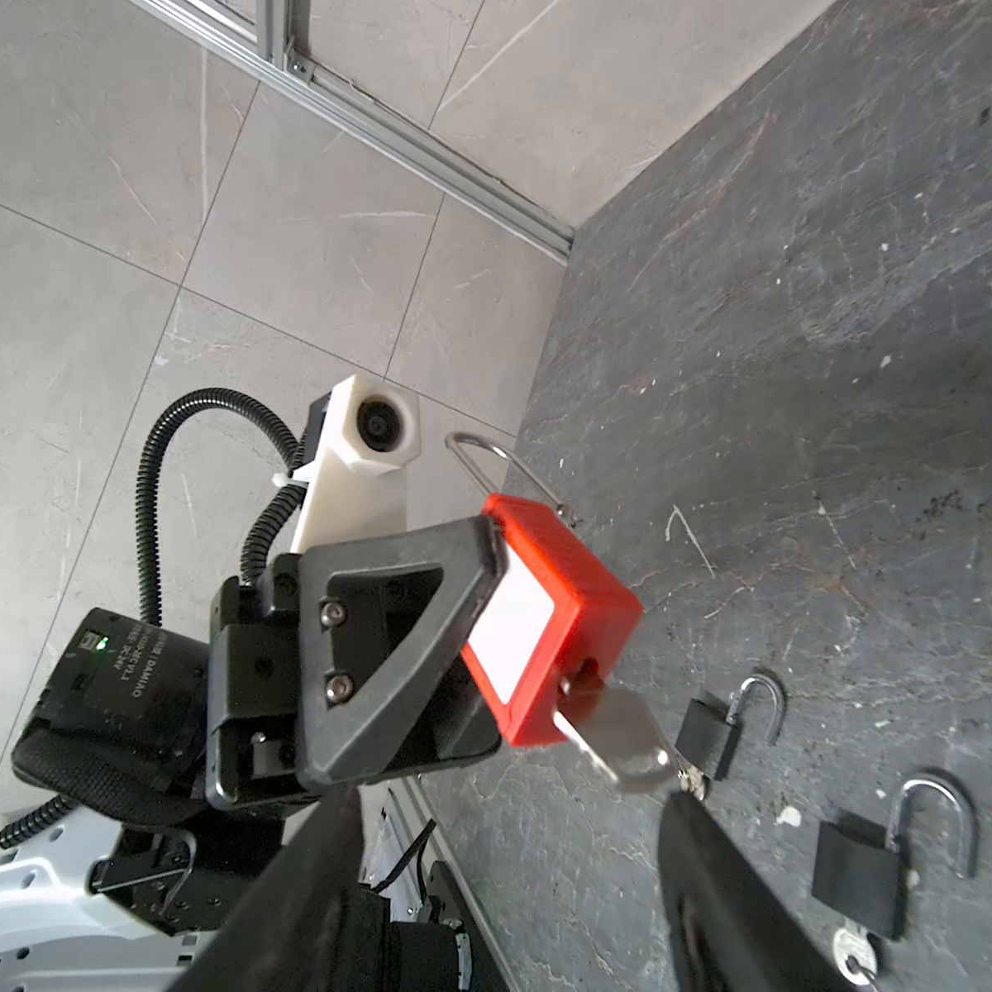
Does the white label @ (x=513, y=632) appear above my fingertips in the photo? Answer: Yes
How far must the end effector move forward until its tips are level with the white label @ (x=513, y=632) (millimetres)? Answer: 39 millimetres
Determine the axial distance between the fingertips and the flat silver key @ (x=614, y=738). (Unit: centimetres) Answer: 1.5 centimetres
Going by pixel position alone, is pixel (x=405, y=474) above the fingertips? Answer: Yes
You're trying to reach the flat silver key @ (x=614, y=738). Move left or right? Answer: Right
